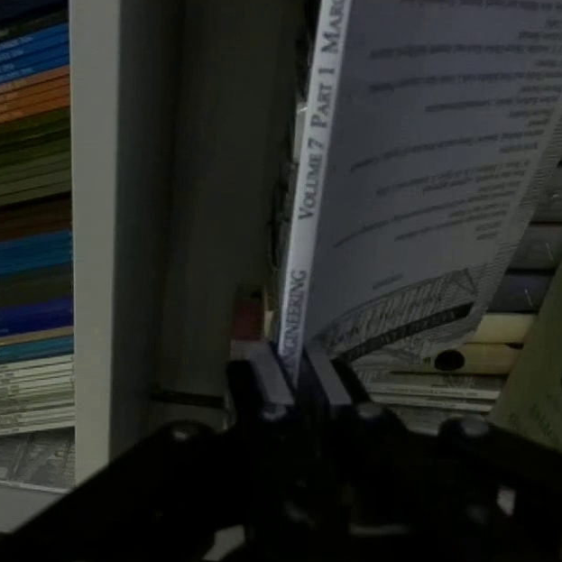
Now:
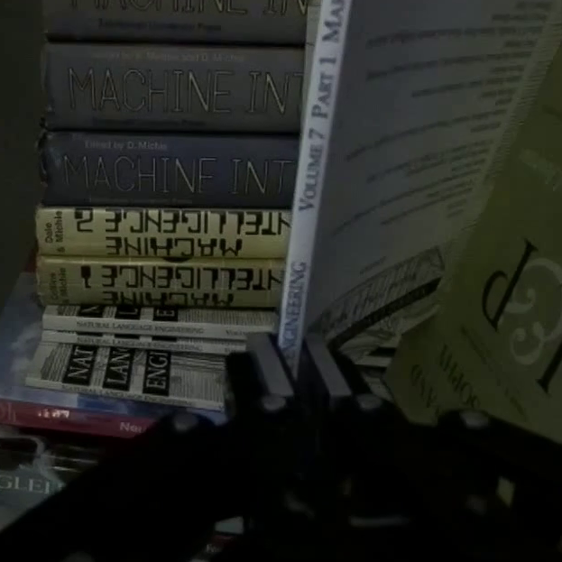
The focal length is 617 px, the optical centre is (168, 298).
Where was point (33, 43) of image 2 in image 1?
[232, 179]
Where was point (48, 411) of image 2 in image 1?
hidden
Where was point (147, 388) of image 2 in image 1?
hidden
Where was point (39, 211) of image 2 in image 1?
[265, 313]
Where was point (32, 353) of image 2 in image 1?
hidden
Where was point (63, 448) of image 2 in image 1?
hidden
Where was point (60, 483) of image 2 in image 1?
hidden
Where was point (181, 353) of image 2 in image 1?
hidden
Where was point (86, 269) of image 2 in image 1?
hidden
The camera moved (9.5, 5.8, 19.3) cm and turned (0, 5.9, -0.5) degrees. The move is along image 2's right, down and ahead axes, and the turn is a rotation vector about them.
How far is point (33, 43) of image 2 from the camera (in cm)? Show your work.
Same point in image 1: (232, 179)
Lens distortion: small
Without the rotation = (232, 179) rotated by (0, -5.9, 0.5) degrees = (169, 180)
Disparity in y = 180 - 43 = 137 px
Pixels from centre = 180 - 298 = -118 px
Depth = (focal length * move down - pixels from centre * move ahead) / disparity = (617 * 5.8 - (-118) * 19.3) / 137 = (3578.6 - (-2277.4)) / 137 = 5856 / 137 = 42.7 cm
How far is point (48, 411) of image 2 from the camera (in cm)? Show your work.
Same point in image 1: hidden, so can't triangulate
Estimated depth ~ 31.8 cm
